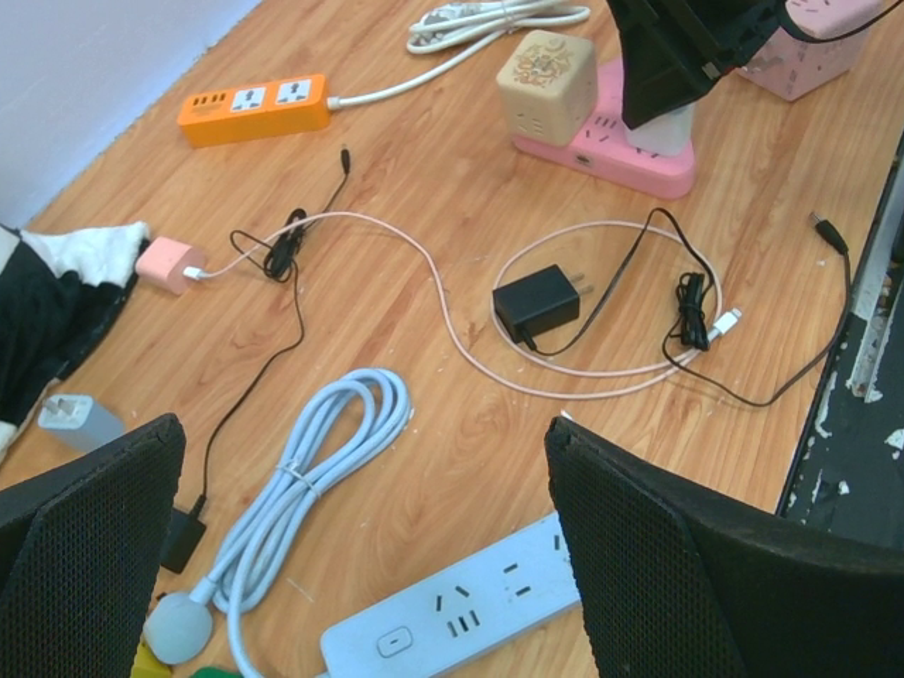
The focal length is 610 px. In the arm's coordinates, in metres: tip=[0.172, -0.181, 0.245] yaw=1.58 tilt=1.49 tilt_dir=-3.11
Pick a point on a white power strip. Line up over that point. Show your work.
White power strip: pixel (482, 601)
Where the gripper would land: (468, 609)
Offset right in the image: about 0.007 m
Offset up in the image: about 0.004 m
Image right, in the arm's axes = (cos(yaw), sin(yaw)) = (cos(1.58), sin(1.58)) = (-0.009, 1.000)
Image up, in the arm's axes = (-sin(yaw), cos(yaw)) = (-1.000, -0.009)
Move = offset right * image right + offset up * image up = 0.007 * (-0.009, 1.000) + 0.004 * (-1.000, -0.009) = (-0.004, 0.007) m
Goal = tip + move = (0.172, -0.181) + (-0.004, 0.007) = (0.168, -0.174) m
Distance to move = sqrt((-0.004)^2 + 0.007^2) = 0.008 m
Lined up to begin with (within 0.02 m)? 0.008 < 0.02, so yes
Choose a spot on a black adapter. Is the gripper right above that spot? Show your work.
Black adapter: pixel (537, 302)
Where the gripper would land: (468, 609)
Offset right in the image: about 0.060 m
Offset up in the image: about 0.189 m
Image right, in the arm's axes = (cos(yaw), sin(yaw)) = (cos(1.58), sin(1.58)) = (-0.009, 1.000)
Image up, in the arm's axes = (-sin(yaw), cos(yaw)) = (-1.000, -0.009)
Move = offset right * image right + offset up * image up = 0.060 * (-0.009, 1.000) + 0.189 * (-1.000, -0.009) = (-0.190, 0.058) m
Goal = tip + move = (0.172, -0.181) + (-0.190, 0.058) = (-0.018, -0.123) m
Distance to move = sqrt((-0.190)^2 + 0.058^2) = 0.199 m
Lined up (within 0.02 m)? 0.199 >= 0.02, so no
